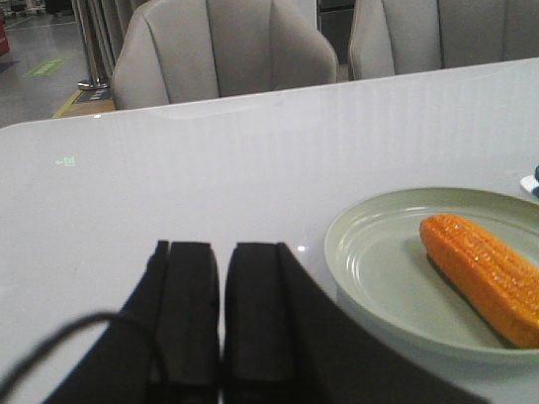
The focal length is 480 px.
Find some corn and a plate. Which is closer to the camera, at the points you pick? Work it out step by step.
Corn: at (497, 282), depth ≈ 30.2 cm
Plate: at (379, 265), depth ≈ 38.1 cm
Comparison: 30.2 < 38.1
Answer: corn
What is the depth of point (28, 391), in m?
0.32
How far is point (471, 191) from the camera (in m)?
0.43
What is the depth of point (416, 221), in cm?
42.6
